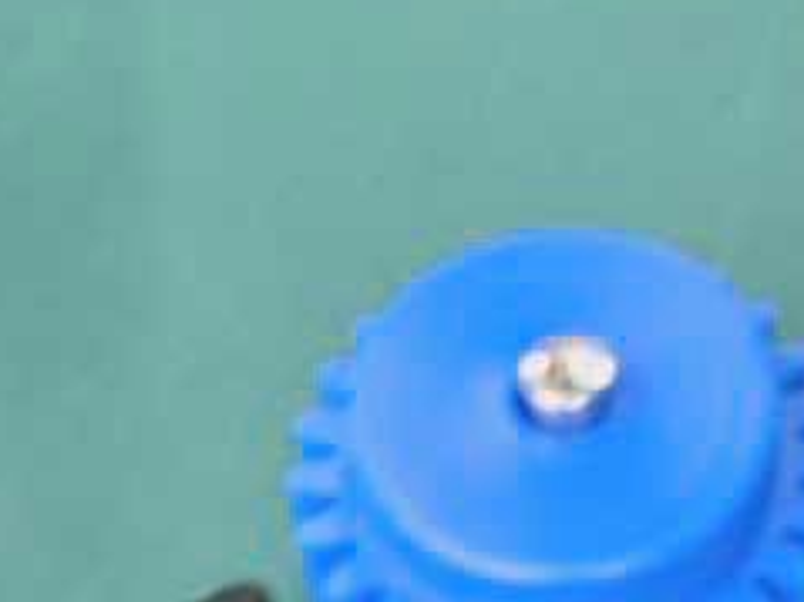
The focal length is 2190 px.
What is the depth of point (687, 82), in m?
0.385
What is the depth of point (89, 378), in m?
0.356
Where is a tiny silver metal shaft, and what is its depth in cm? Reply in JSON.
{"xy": [566, 381], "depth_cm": 29.4}
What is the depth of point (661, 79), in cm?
38.6
